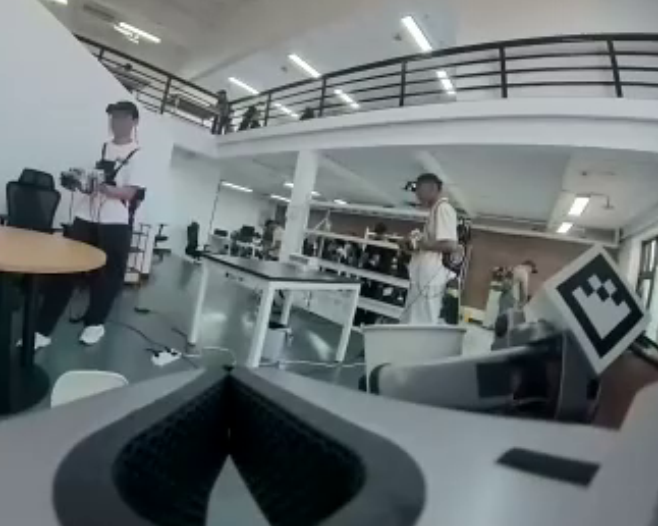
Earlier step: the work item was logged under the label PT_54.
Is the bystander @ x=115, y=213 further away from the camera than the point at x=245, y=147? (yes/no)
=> No
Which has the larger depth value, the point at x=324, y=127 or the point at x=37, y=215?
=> point at x=324, y=127
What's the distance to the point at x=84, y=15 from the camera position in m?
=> 4.29
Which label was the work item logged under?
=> PT_54
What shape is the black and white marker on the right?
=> The marker is square.
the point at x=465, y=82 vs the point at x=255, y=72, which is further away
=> point at x=255, y=72
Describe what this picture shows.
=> A gripper is in the foreground of a bright, open workspace with tables, shelves and several people, below an upper level with a dark railing.
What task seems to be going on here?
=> Possibly testing or operating robotic equipment
